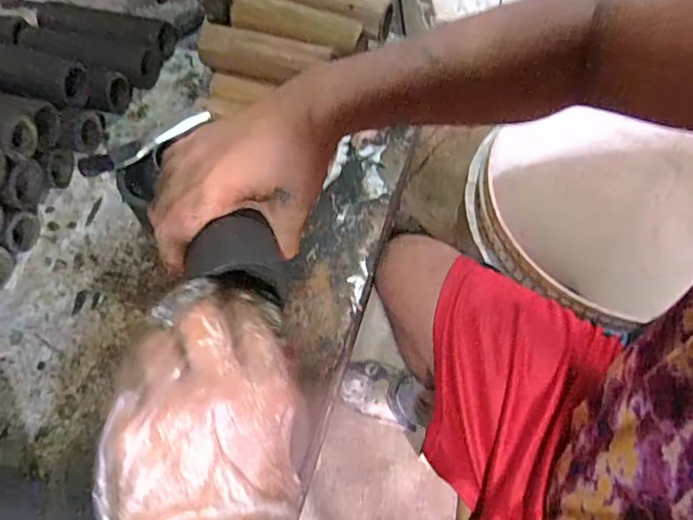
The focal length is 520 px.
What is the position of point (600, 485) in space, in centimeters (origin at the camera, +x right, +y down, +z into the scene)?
(18.0, 16.0, 35.3)

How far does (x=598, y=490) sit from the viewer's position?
35.3cm

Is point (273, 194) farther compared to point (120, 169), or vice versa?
point (120, 169)

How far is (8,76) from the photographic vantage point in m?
0.65

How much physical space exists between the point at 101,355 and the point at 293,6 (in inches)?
19.21

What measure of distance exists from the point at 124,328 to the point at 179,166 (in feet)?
0.95

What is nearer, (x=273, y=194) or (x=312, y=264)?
(x=273, y=194)

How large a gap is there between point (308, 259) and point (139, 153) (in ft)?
0.68

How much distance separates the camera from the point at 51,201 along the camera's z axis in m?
0.66

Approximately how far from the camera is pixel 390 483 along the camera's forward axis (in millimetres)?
962

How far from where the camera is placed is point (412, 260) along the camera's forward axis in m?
0.62

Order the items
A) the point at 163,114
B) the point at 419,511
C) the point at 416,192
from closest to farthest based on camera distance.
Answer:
the point at 163,114 → the point at 419,511 → the point at 416,192

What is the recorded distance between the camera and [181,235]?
31.5cm

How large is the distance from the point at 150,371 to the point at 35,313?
0.41 metres

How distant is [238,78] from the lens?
687 mm

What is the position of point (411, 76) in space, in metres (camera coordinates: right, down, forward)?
(0.043, -0.119, 0.348)

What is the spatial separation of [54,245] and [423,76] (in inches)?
19.20

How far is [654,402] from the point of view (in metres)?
0.31

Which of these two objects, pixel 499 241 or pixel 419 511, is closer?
pixel 499 241

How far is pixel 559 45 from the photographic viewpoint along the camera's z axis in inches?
14.05

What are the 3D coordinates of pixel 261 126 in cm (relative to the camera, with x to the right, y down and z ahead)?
(-5.1, -7.9, 32.2)

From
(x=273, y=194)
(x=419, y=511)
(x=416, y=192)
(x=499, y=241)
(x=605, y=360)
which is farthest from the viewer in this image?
(x=416, y=192)

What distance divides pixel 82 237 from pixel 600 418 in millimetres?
577
